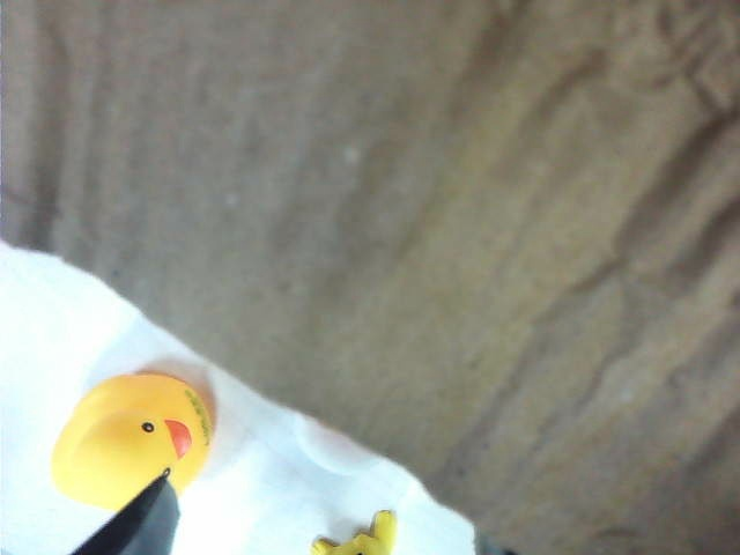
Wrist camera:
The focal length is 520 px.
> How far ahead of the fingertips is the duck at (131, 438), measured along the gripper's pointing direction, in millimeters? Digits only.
40
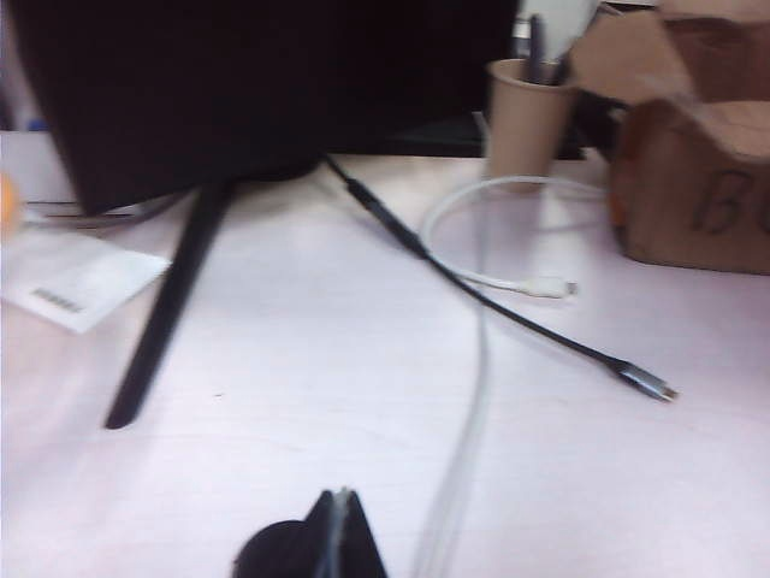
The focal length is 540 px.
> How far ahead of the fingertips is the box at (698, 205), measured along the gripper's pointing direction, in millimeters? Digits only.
276
